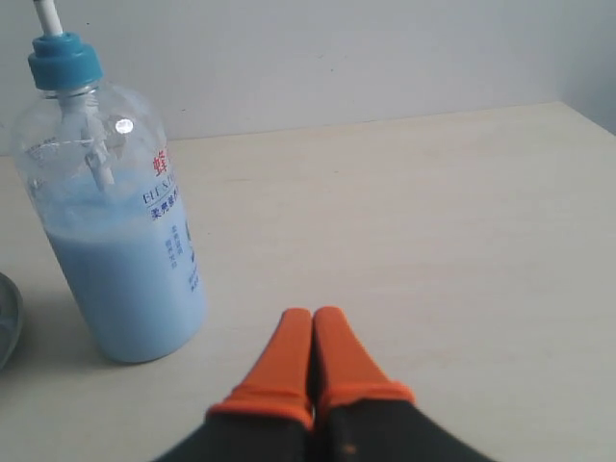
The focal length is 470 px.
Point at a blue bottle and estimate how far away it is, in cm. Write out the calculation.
Location: (129, 269)
Opposite edges: (41, 35), (176, 348)
Apparent span = √((176 - 41)² + (348 - 35)²) = 341 px
Real span ≈ 22.1 cm
Depth = focal length · real span / apparent span = 470 · 22.1 / 341 = 30.5 cm
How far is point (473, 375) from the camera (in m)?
0.32
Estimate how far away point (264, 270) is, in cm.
42.4
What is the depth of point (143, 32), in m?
0.60
